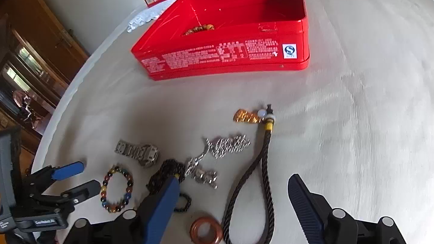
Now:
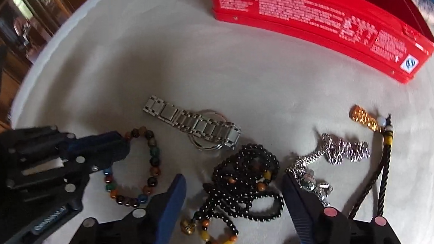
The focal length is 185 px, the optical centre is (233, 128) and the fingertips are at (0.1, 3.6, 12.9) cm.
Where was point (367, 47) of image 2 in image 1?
[247, 59]
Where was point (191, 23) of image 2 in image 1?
[140, 87]
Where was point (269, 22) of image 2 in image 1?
[180, 72]
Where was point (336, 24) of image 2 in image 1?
[214, 55]
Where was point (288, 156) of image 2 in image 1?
[185, 161]
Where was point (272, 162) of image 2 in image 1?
[180, 167]
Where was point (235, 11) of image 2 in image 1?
[159, 72]
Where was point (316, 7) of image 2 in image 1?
[195, 51]
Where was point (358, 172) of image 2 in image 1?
[242, 158]
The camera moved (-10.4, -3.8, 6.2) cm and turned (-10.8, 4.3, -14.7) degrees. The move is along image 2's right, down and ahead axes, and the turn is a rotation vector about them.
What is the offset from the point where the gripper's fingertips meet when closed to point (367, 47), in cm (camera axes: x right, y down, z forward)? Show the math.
Match in image 1: (247, 59)
Lens distortion: too large to triangulate
Estimated depth ≈ 13.2 cm
Right of the camera ≈ 13.1 cm
Down from the camera ≈ -7.8 cm
Offset = (right, down, depth) - fingertips = (13.1, -7.8, 13.2) - (0.1, 3.6, 12.9) = (13.0, -11.4, 0.3) cm
Between the fingers? no
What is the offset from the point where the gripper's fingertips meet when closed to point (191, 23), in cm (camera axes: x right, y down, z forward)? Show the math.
Match in image 1: (140, 87)
Lens distortion: too large to triangulate
Estimated depth ≈ 19.3 cm
Right of the camera ≈ -5.0 cm
Down from the camera ≈ -12.7 cm
Offset = (right, down, depth) - fingertips = (-5.0, -12.7, 19.3) - (0.1, 3.6, 12.9) = (-5.1, -16.3, 6.4) cm
Between the fingers? no
